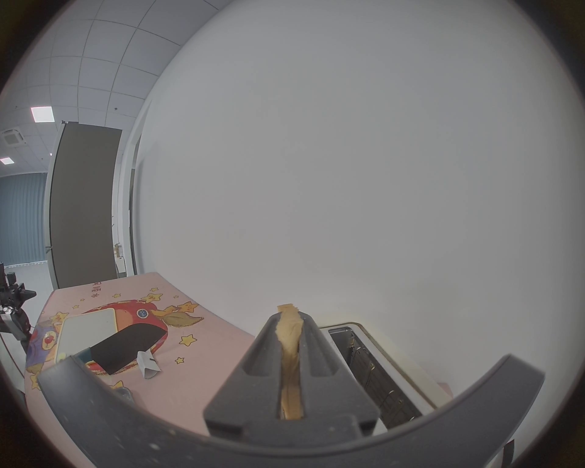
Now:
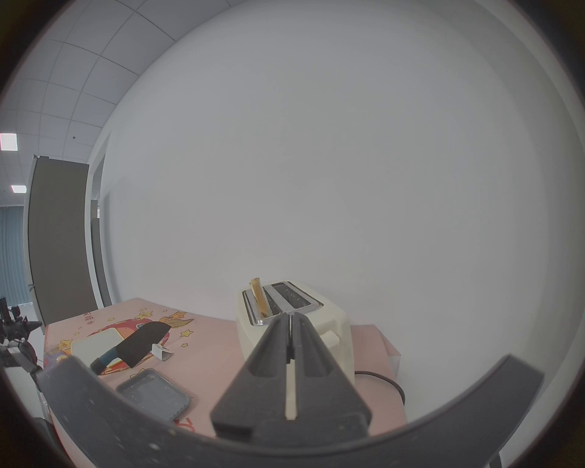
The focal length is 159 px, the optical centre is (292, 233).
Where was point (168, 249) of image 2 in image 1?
[185, 226]
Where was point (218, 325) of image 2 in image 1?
[230, 338]
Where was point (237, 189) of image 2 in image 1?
[284, 145]
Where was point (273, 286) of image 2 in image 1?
[334, 338]
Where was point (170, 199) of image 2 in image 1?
[194, 163]
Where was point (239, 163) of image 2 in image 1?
[291, 108]
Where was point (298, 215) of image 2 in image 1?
[391, 200]
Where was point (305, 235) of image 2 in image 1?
[399, 239]
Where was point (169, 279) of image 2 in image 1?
[184, 262]
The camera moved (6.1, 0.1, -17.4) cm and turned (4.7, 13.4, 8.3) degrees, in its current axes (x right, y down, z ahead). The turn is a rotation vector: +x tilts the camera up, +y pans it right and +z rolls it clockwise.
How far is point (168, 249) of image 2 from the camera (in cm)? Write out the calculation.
Match in image 1: (185, 226)
Lens distortion: too large to triangulate
Depth: about 53.5 cm
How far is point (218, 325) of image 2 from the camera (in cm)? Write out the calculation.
Match in image 1: (230, 338)
Lens distortion: too large to triangulate
Depth: about 43.0 cm
